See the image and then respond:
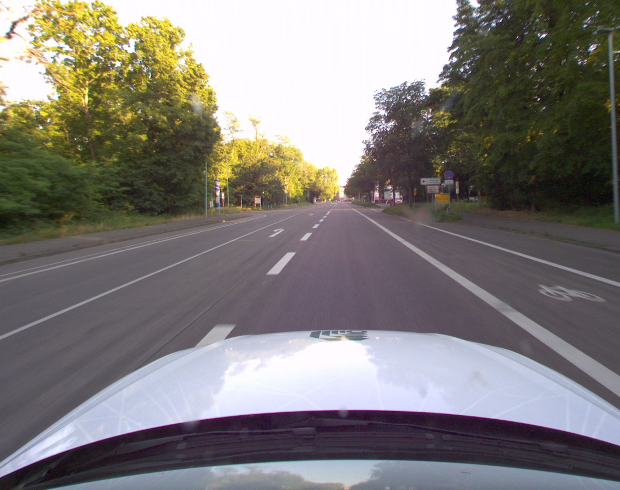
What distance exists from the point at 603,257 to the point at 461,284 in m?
6.18

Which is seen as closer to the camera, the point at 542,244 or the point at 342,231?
the point at 542,244

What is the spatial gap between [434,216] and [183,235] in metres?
16.5

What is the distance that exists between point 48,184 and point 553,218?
2755 cm

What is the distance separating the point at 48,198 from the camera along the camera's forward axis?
22547mm

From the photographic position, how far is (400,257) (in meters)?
9.29

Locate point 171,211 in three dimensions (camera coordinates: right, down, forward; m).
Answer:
(-13.55, -3.43, 35.44)

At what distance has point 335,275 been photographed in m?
7.28

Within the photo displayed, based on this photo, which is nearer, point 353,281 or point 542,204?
point 353,281

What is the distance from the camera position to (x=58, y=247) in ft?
52.1

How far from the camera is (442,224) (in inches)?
830

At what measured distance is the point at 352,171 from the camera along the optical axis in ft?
228

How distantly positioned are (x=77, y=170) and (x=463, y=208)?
33414mm

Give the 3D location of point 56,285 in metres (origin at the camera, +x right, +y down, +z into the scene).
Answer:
(-5.41, 0.80, 8.12)

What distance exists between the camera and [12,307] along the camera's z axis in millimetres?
6344

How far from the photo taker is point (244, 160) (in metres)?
76.8

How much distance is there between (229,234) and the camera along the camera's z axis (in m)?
18.4

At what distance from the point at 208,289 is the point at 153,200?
89.8ft

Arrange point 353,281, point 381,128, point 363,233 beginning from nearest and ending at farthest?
point 353,281 < point 363,233 < point 381,128

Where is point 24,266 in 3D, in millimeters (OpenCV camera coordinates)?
(-8836, 572, 11738)

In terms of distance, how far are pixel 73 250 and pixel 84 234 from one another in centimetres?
665

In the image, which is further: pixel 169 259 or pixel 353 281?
pixel 169 259

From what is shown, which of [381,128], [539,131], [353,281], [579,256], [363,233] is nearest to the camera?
[353,281]
